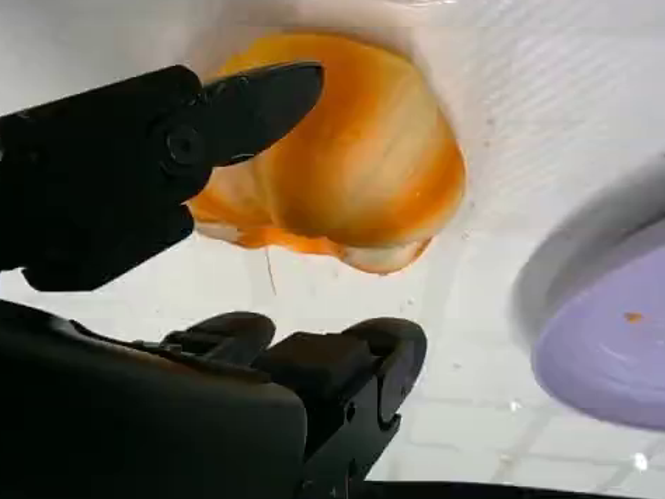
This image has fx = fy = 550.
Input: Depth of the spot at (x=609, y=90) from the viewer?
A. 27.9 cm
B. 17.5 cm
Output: B.
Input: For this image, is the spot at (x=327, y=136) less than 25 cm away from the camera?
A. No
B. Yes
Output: B.
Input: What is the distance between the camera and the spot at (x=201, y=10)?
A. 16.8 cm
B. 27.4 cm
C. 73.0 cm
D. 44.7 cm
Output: A.
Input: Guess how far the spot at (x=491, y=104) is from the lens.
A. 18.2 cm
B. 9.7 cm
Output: A.
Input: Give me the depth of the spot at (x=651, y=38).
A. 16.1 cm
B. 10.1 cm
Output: A.
